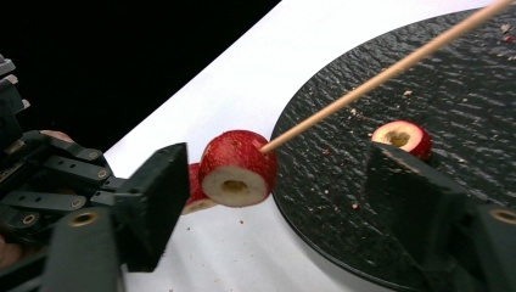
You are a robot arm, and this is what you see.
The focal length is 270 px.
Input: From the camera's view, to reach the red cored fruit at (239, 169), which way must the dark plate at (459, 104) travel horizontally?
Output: left
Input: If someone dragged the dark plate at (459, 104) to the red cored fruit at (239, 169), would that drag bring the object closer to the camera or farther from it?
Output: closer
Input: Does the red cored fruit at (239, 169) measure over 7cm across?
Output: no
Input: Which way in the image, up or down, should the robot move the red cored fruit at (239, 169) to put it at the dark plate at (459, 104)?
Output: up
